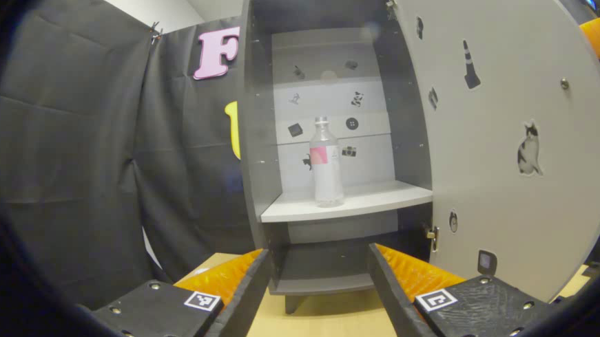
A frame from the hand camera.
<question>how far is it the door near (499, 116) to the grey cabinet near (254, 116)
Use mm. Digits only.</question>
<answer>463</answer>
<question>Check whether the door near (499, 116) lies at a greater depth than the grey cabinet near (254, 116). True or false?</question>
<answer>False</answer>
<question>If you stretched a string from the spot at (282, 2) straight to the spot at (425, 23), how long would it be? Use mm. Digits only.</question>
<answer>440</answer>
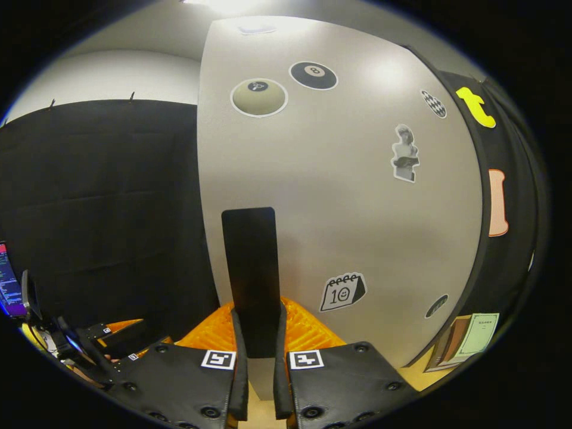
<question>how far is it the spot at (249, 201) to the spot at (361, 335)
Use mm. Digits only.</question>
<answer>187</answer>
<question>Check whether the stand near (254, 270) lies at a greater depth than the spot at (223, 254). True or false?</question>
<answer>False</answer>
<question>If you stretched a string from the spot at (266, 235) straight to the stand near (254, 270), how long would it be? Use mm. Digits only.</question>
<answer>24</answer>
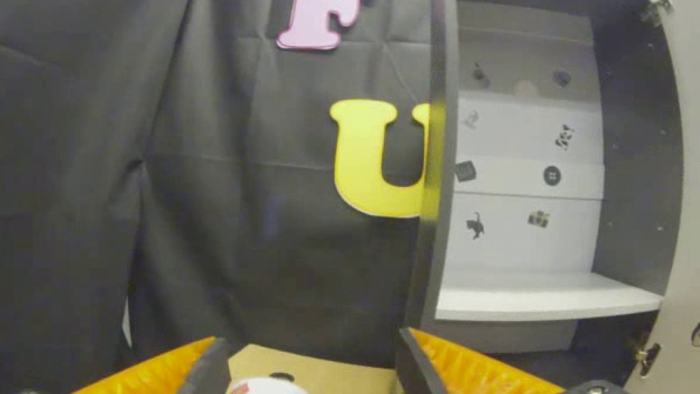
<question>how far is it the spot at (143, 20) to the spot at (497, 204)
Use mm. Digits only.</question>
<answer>1183</answer>
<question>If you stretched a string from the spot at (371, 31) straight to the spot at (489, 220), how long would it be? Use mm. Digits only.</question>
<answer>750</answer>
